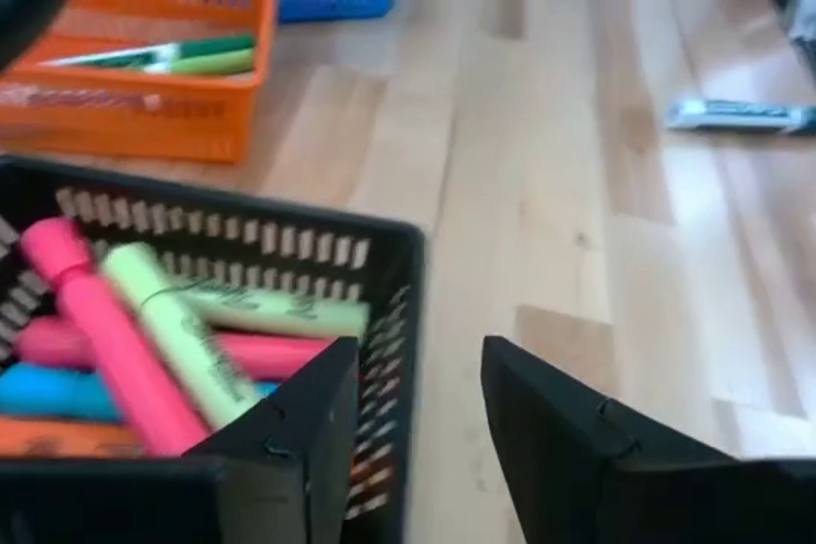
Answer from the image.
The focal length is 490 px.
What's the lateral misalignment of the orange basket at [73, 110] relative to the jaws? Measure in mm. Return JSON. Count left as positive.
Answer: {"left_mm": 144}
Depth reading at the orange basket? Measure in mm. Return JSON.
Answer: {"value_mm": 214}
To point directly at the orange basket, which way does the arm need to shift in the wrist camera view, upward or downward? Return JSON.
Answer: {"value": "up"}
